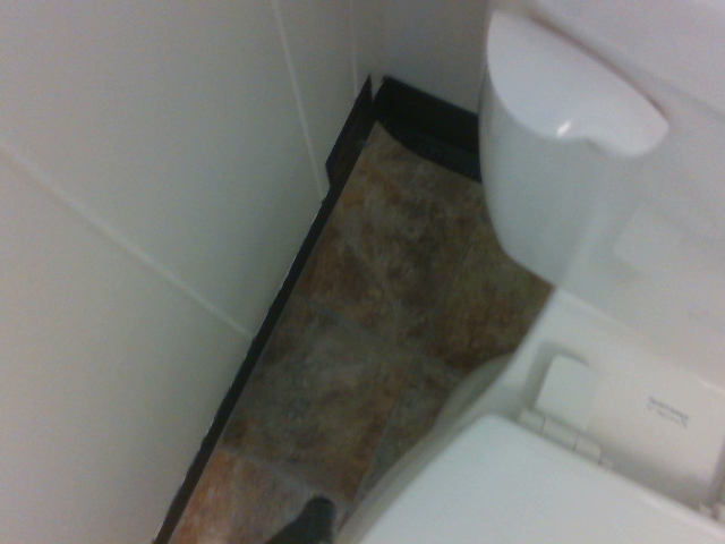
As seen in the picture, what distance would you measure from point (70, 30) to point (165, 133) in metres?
0.116

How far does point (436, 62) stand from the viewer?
0.798 m

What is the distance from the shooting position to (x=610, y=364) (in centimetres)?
47.1

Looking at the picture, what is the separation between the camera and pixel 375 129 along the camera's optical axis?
0.925 m

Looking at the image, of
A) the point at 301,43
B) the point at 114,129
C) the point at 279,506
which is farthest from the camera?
the point at 279,506

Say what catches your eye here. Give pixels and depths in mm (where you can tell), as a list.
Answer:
- seat lid [532,489]: 408 mm
- lever [578,91]

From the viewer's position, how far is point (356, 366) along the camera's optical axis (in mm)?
840

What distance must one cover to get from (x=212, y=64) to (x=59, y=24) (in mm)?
149

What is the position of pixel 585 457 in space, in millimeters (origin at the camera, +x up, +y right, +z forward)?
(-114, 138, 428)

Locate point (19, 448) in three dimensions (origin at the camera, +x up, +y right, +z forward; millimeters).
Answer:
(-106, -208, 422)

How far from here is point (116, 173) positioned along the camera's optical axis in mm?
406

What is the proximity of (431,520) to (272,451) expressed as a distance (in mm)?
443

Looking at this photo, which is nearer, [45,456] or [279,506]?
[45,456]

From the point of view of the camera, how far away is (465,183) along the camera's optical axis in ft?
2.974

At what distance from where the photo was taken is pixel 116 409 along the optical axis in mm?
525

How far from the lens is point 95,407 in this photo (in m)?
0.492

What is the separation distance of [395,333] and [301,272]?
141 mm
